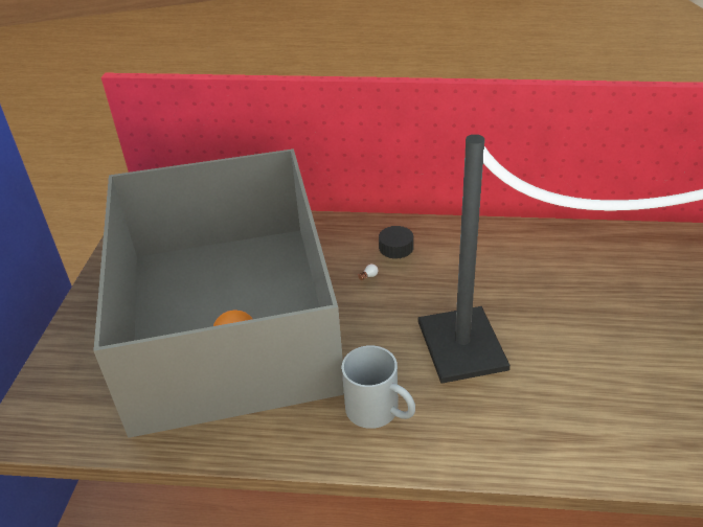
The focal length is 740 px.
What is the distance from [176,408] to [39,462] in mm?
190

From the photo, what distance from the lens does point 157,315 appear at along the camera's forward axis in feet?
3.92

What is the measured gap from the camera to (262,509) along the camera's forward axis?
159.6 centimetres

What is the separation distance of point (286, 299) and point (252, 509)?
2.036 feet

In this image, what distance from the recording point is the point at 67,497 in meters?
1.64

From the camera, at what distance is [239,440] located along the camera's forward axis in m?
1.00

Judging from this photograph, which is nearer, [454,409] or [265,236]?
[454,409]

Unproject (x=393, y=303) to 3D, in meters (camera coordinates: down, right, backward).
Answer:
(0.065, 0.068, -1.189)

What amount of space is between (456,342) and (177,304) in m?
0.46

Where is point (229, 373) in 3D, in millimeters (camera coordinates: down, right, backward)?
(145, -159, -977)

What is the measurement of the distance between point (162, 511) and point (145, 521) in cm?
3.8

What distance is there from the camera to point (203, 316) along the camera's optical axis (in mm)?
1186

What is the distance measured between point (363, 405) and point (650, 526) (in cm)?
88.4

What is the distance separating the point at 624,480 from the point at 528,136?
0.66 meters

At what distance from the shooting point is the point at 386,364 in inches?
39.79

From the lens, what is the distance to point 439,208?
1.46 meters

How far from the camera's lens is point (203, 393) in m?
0.99

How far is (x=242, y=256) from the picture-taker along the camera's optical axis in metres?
1.30

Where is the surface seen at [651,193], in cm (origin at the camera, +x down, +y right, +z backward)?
(-13.2, 56.9, -138.0)
